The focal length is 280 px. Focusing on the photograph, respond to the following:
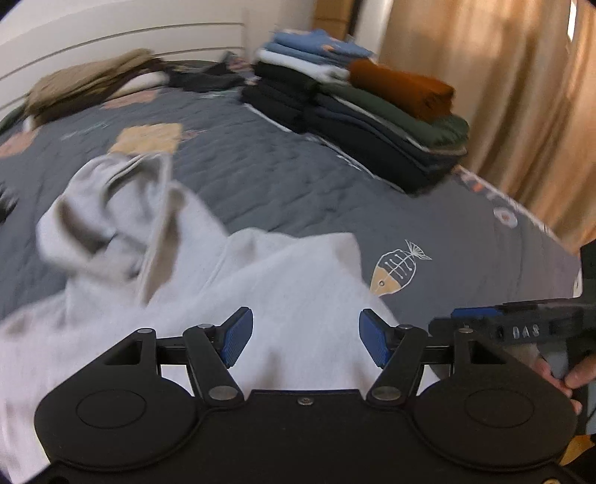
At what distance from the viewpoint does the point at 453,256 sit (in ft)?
1.351

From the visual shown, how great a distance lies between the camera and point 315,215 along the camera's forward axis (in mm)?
436

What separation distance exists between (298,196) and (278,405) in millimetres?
423

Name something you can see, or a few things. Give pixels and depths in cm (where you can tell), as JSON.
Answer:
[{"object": "pale grey hoodie", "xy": [268, 290], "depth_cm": 24.6}, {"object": "tan curtain", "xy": [502, 97], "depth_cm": 88.7}, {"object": "printed fish motif", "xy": [396, 269], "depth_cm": 37.1}, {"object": "brown garment", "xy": [89, 82]}, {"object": "grey quilted bedspread", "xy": [282, 178], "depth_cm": 49.6}]

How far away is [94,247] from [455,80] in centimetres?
152.5

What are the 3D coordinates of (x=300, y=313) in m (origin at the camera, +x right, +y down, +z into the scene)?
(-0.005, 0.061, 0.244)

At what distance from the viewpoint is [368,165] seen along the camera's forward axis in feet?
1.899

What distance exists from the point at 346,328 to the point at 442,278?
0.679ft

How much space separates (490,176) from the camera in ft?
3.561

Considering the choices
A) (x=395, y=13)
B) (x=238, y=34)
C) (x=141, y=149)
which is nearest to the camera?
(x=141, y=149)

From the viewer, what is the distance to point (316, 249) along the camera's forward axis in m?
0.280

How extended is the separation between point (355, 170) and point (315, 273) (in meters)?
0.361

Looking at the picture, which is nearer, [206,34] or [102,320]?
[102,320]

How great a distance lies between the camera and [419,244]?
421 mm

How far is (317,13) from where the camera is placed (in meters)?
1.387

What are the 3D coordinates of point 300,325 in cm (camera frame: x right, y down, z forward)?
(-0.5, 7.1, 23.9)

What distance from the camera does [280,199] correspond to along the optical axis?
1.471 feet

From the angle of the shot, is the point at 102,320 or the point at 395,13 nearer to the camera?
the point at 102,320
